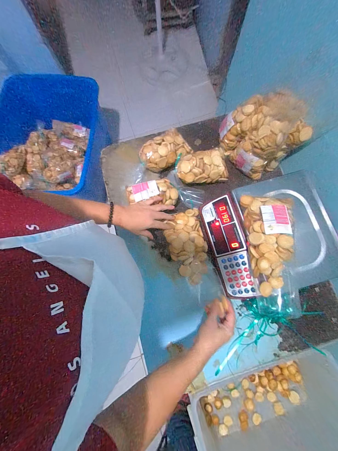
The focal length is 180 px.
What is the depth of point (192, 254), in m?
0.52
